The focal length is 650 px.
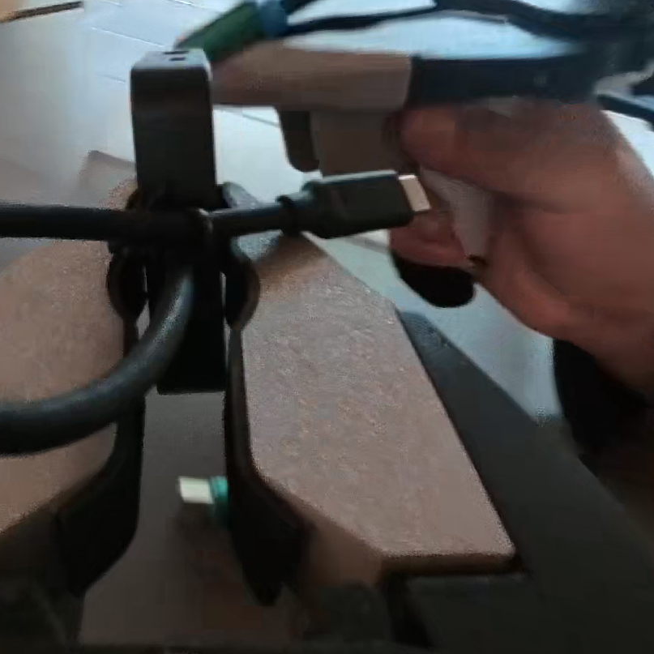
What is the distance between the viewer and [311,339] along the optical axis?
92mm

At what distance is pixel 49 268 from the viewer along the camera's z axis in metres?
0.095

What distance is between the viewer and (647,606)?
71 millimetres

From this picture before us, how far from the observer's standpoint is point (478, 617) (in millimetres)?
67

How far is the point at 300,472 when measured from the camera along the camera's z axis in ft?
0.247

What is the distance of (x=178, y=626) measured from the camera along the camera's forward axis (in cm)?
18.2

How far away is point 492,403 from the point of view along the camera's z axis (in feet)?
0.288

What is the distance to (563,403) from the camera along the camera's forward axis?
1.030 ft
